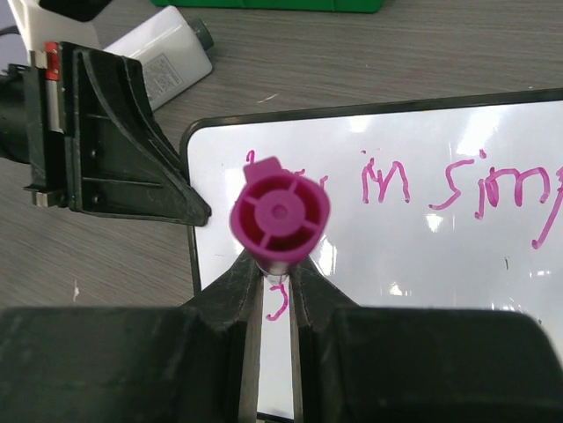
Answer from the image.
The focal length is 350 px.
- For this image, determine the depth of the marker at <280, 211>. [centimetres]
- About 6 centimetres.
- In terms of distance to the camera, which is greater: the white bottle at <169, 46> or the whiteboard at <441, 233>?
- The white bottle.
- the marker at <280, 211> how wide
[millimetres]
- About 15 millimetres.
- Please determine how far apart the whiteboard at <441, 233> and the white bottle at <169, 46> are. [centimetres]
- About 34 centimetres.
